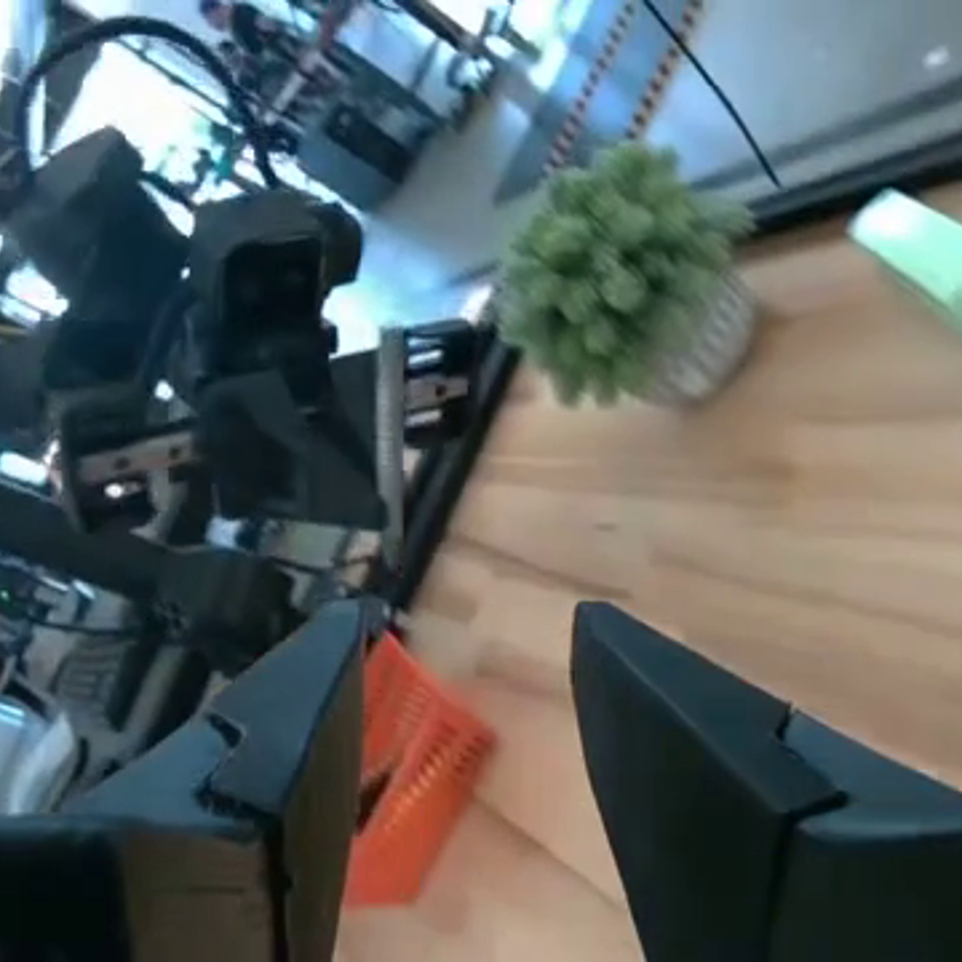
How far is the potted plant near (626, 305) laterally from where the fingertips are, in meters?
0.107 m to the right.
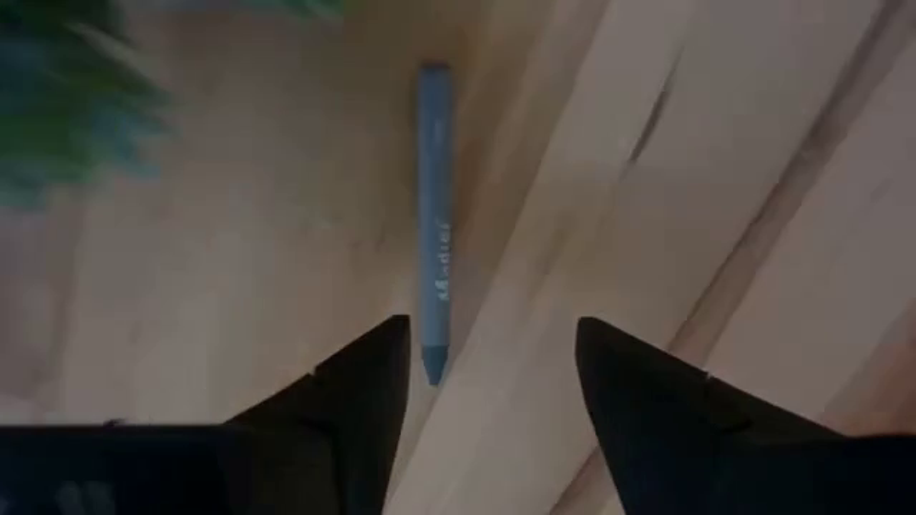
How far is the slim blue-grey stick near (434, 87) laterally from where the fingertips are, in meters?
0.017 m to the left.
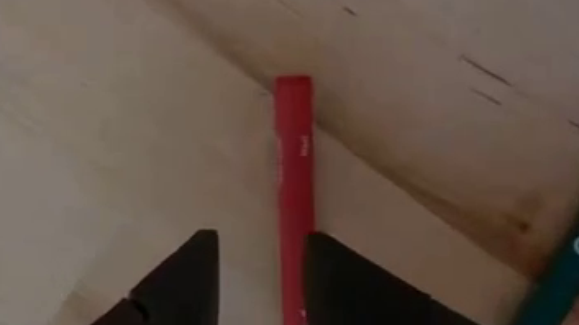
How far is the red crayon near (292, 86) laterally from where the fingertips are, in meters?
0.006 m to the right.
